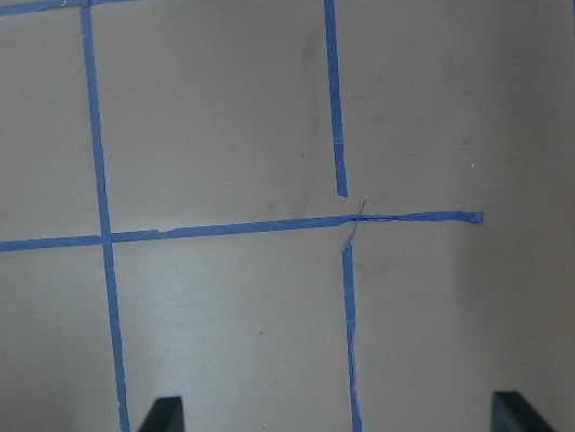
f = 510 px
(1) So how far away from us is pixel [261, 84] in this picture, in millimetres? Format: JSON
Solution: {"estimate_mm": 506}
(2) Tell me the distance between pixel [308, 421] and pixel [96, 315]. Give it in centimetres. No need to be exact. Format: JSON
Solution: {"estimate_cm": 25}
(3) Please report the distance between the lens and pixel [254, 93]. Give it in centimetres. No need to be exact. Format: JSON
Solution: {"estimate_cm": 51}
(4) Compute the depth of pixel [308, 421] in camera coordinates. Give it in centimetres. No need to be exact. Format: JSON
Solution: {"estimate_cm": 53}
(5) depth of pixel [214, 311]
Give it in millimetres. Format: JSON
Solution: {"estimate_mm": 526}
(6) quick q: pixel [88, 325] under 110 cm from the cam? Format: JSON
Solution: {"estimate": true}
